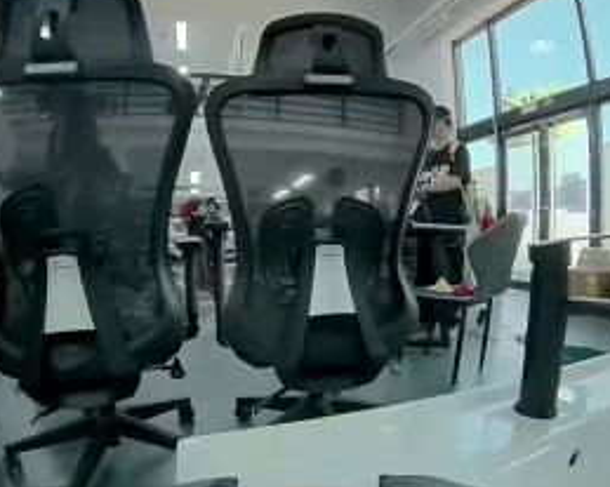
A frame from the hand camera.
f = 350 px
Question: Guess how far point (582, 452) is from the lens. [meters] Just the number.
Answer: 0.226

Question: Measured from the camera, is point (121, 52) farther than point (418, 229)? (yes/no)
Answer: no

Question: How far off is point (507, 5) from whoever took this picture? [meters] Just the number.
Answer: 4.628

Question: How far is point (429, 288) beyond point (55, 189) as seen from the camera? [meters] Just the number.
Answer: 0.995

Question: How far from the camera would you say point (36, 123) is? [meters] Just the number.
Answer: 0.585

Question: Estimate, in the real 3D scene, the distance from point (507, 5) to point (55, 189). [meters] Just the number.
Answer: 6.433

